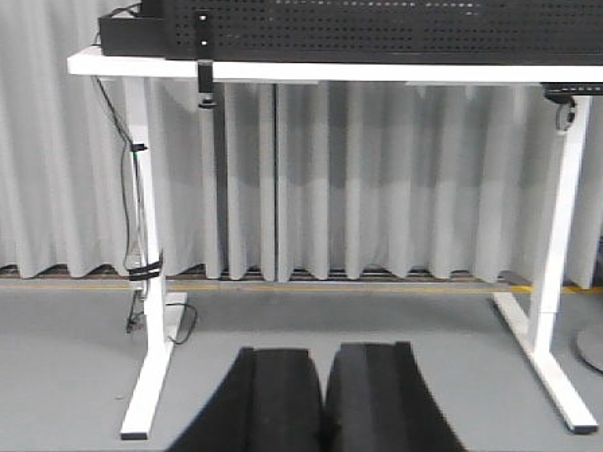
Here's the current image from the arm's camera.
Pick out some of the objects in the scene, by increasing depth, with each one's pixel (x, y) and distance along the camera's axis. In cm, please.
1. white pole stand: [163, 312]; 175.9 cm
2. white pole stand: [533, 332]; 185.5 cm

